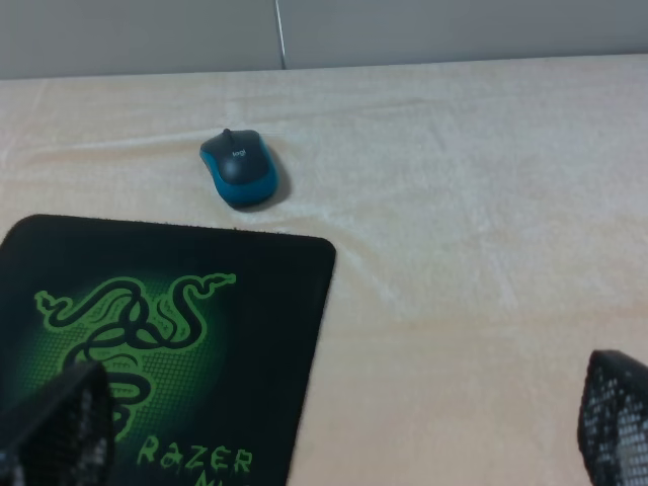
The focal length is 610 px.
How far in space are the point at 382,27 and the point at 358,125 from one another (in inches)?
4.58

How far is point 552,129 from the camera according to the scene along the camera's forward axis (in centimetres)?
57.1

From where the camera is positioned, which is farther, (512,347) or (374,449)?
(512,347)

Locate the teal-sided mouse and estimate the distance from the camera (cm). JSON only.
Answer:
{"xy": [239, 167], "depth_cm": 50.7}

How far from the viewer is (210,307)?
17.88 inches

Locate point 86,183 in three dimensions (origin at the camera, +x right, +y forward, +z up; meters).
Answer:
(-0.213, 0.556, 0.058)

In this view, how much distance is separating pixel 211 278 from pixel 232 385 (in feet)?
0.313

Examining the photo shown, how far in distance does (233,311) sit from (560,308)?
0.237 meters

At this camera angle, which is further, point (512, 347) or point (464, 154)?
point (464, 154)

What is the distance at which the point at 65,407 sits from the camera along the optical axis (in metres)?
0.100

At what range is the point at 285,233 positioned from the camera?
19.78 inches

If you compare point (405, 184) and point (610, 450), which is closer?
point (610, 450)

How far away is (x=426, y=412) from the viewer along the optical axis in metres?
0.395

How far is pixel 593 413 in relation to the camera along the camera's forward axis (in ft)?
0.377

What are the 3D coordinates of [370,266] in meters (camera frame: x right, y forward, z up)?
(0.037, 0.476, -0.015)

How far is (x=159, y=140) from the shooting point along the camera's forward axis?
592 mm

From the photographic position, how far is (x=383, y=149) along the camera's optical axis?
56.8 centimetres

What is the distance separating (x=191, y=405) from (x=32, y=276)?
7.17 inches
